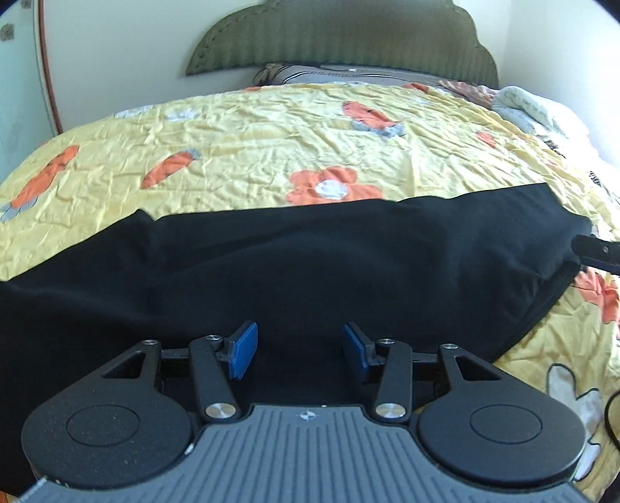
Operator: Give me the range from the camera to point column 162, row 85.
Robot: The range from the camera to point column 162, row 85 is 107.6cm.
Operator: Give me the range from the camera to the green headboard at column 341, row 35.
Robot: The range from the camera to the green headboard at column 341, row 35 is 113.1cm.
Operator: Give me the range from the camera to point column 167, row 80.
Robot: The range from the camera to point column 167, row 80 is 106.7cm.
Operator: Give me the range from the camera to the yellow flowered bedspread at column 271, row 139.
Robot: The range from the camera to the yellow flowered bedspread at column 271, row 139 is 37.9cm.
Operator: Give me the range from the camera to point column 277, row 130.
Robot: The range from the camera to point column 277, row 130 is 39.4cm.
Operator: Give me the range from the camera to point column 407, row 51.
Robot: The range from the camera to point column 407, row 51 is 126.2cm.
